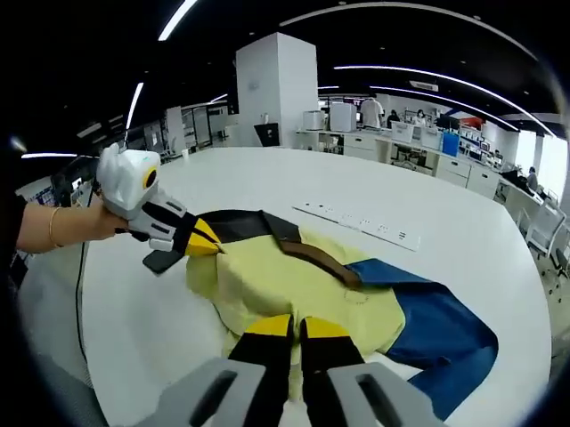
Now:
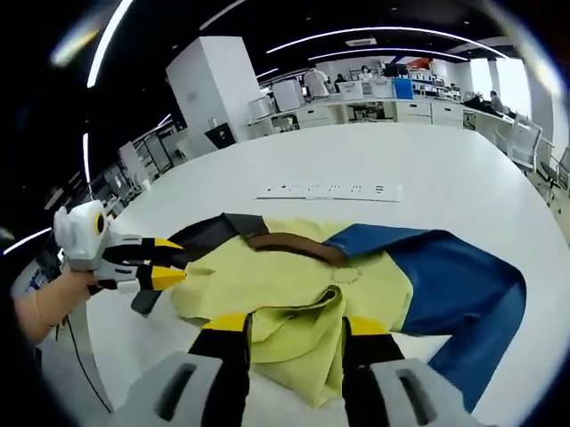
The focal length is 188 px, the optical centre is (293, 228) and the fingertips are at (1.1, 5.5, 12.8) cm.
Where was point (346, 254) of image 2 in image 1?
[360, 281]
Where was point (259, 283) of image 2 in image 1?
[281, 281]
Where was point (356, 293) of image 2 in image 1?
[359, 313]
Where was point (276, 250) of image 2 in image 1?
[301, 258]
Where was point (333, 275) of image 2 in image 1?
[345, 294]
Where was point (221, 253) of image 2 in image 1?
[250, 244]
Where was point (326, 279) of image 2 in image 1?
[338, 296]
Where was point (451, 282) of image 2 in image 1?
[435, 328]
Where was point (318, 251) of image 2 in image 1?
[339, 271]
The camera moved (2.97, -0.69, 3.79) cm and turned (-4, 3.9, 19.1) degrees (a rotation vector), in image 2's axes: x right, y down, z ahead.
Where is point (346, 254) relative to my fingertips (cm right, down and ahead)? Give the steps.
Match in image 1: (360, 281)
Lens distortion: too large to triangulate
Depth ≈ 20.6 cm
Right of the camera ≈ 5.9 cm
Down from the camera ≈ 3.0 cm
Offset = (right, down, depth) - fingertips = (5.9, 3.0, 20.6) - (1.1, 5.5, 12.8) = (4.8, -2.5, 7.8) cm
If I closed now, would that point be between the fingertips? no
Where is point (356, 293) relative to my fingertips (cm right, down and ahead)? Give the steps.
Match in image 1: (359, 313)
Lens distortion: too large to triangulate
Depth ≈ 17.6 cm
Right of the camera ≈ 6.4 cm
Down from the camera ≈ 6.6 cm
Offset = (right, down, depth) - fingertips = (6.4, 6.6, 17.6) - (1.1, 5.5, 12.8) = (5.3, 1.1, 4.8) cm
If I closed now, would that point be between the fingertips? no
